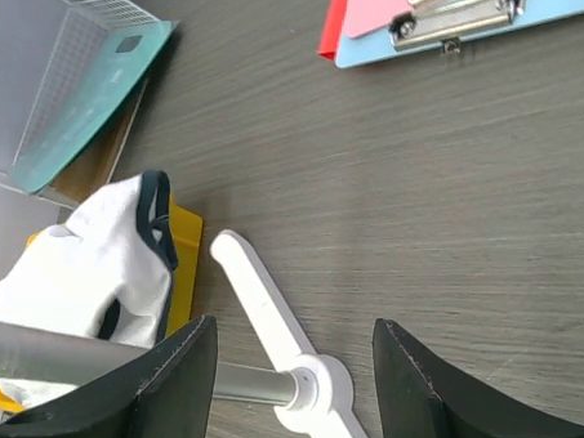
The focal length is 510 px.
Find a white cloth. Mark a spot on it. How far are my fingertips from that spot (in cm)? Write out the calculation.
Where the fingertips would meet: at (292, 327), depth ≈ 14.9 cm
White cloth: at (110, 254), depth ≈ 41.0 cm
Forward = object depth - fingertip depth = 41.0 - 14.9 = 26.1 cm
Right of the fingertips ≈ -15.4 cm
Down from the fingertips ≈ -2.7 cm
Straight-line distance = sqrt(forward^2 + right^2 + down^2) = sqrt(26.1^2 + (-15.4)^2 + (-2.7)^2) = 30.4 cm
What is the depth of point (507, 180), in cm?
32.7
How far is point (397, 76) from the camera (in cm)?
41.2
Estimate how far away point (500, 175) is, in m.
0.331
